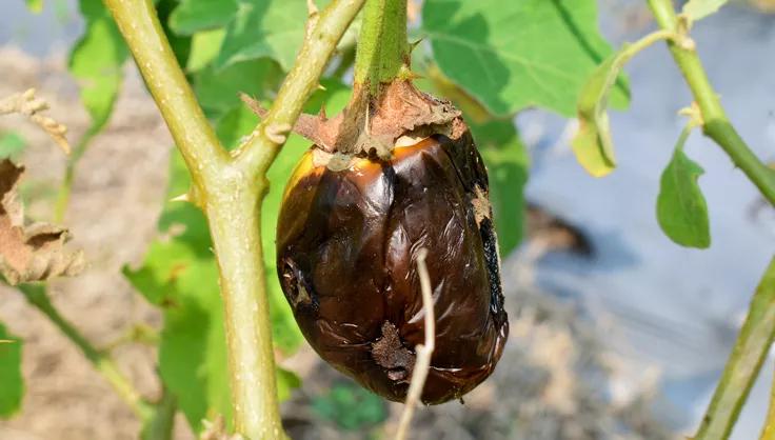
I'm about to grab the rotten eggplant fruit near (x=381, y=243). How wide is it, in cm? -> ~7.0 cm
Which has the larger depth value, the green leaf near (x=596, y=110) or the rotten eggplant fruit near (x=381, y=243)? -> the green leaf
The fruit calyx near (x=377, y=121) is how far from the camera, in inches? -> ~18.4 in
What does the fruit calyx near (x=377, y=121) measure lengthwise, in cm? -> ~6.7 cm
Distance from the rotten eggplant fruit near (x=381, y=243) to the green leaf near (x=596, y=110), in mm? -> ~118 mm
